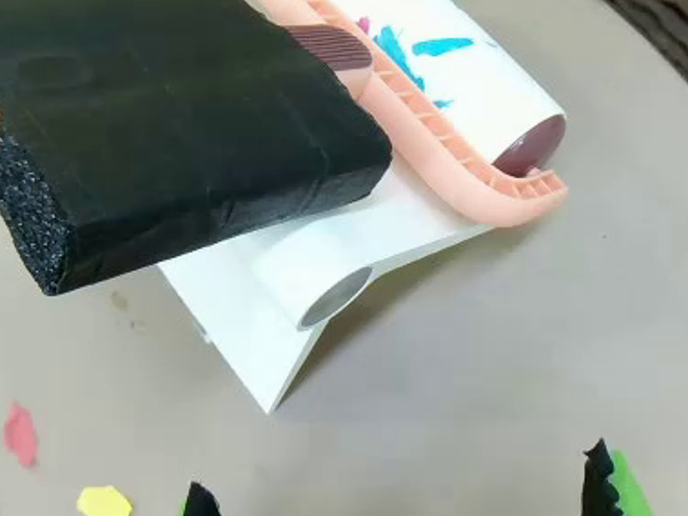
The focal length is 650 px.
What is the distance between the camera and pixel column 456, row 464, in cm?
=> Close to 22.6 cm.
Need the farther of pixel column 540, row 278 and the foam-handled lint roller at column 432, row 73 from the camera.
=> I'd go with pixel column 540, row 278.
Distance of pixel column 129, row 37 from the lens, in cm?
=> Approximately 13.4 cm.
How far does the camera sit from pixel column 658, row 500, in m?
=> The camera is 0.208 m from pixel column 658, row 500.
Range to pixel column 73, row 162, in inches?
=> 4.1 in or so.
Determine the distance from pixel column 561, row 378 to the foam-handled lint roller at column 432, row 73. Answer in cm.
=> Just about 11.6 cm.
